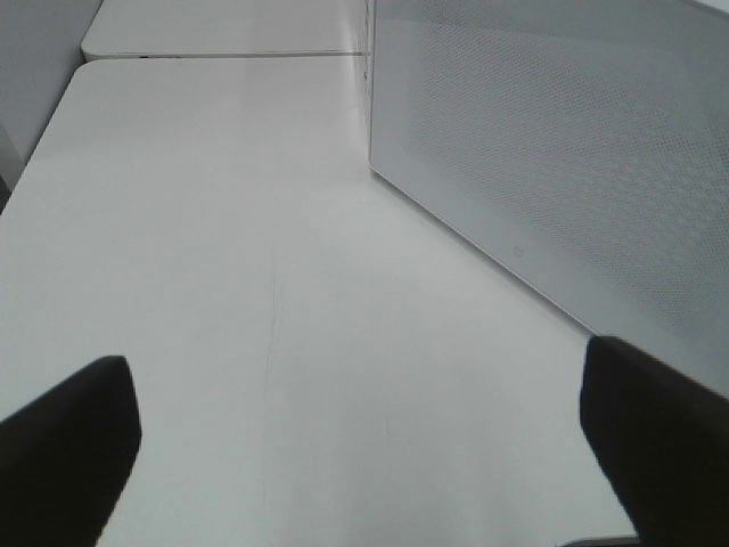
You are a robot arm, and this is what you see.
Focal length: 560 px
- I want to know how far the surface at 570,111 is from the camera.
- 34.4cm
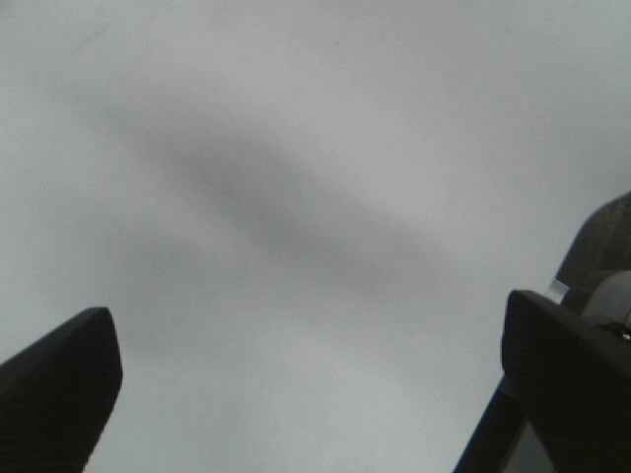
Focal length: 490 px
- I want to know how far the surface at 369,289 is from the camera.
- 25.3cm
